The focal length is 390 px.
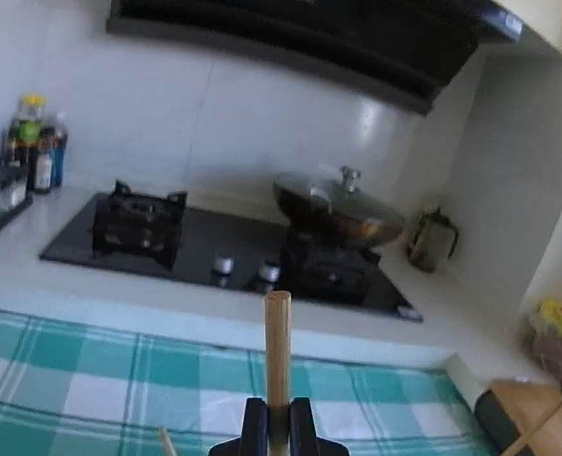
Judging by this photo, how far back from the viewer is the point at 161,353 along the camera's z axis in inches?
21.08

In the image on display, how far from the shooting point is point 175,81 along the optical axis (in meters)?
0.990

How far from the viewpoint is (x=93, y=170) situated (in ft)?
3.337

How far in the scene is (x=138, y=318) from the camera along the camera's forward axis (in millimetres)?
554

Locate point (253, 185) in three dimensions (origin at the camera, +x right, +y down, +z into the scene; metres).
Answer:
(-0.078, -0.122, 1.124)

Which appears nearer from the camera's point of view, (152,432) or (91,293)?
(152,432)

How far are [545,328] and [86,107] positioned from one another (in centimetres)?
127.7

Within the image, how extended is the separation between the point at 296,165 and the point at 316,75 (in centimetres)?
26.9

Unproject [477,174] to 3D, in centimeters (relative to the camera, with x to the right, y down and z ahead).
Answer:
(57.5, -18.0, 106.8)

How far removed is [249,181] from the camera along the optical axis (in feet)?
3.676

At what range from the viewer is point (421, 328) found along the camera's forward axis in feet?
2.451

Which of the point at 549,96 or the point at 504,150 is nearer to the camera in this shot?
the point at 549,96

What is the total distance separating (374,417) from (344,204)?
416 millimetres

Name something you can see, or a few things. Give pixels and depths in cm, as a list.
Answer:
- wooden chopstick (277, 346): 11.0 cm
- teal-and-white checked tablecloth (22, 398): 37.6 cm

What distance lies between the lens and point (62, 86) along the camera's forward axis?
0.917 m

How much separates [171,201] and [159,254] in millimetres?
198

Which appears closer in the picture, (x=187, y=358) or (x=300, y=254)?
(x=187, y=358)

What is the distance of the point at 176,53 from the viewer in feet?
3.163
